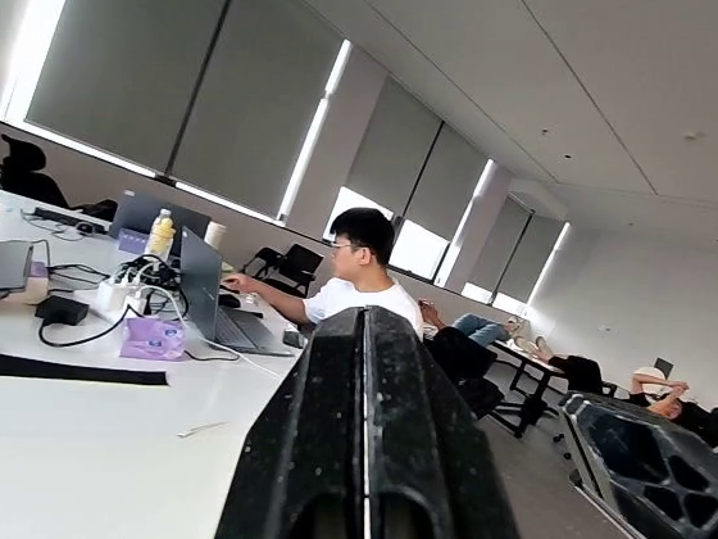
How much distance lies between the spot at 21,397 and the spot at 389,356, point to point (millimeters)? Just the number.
684

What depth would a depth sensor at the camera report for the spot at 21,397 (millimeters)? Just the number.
530

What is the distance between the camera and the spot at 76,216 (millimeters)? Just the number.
1655

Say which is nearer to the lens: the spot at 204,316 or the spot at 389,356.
spot at 389,356

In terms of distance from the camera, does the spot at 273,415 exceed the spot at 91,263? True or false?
False

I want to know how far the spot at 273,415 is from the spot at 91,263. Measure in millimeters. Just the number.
1361

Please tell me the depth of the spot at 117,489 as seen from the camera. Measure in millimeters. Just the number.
444

